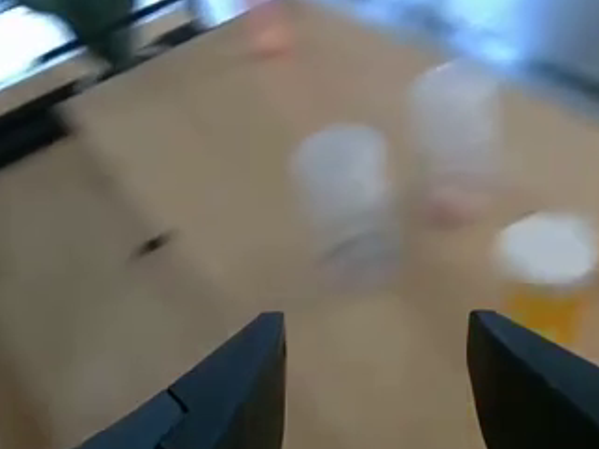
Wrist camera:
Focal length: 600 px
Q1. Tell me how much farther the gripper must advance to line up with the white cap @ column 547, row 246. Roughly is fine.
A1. The white cap @ column 547, row 246: 0.08 metres.

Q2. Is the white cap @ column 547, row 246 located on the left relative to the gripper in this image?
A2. no

